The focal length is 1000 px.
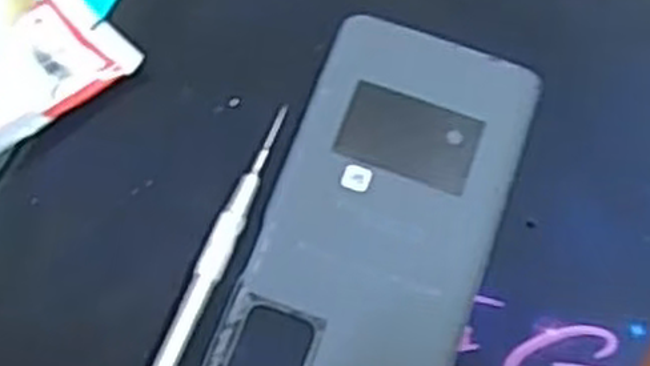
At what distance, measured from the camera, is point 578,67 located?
36.5 cm

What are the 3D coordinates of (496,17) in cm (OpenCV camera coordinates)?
(6.3, -6.1, 37.2)

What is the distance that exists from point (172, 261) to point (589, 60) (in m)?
0.167

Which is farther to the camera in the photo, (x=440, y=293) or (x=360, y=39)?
(x=360, y=39)

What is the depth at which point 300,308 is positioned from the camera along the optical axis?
0.324m

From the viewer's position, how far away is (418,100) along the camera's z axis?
1.170 ft

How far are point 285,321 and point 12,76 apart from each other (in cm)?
12.4

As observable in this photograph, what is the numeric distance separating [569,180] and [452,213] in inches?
1.72

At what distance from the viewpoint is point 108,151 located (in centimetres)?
34.2

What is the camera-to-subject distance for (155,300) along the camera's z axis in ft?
1.060

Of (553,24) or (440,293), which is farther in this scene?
(553,24)

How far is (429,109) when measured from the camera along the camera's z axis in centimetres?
35.6

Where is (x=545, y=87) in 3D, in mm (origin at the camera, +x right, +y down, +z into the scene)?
(79, -34, 361)

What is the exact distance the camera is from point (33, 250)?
0.328 meters

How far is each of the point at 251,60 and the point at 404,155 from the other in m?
0.065

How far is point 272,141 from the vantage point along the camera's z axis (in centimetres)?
34.5

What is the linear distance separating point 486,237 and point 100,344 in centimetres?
13.3

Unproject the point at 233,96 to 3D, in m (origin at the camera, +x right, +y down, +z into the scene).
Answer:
(-0.032, -0.031, 0.353)

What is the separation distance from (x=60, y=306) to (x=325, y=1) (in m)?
0.145

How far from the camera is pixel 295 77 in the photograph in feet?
1.169

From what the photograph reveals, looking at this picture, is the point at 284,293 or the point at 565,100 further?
the point at 565,100
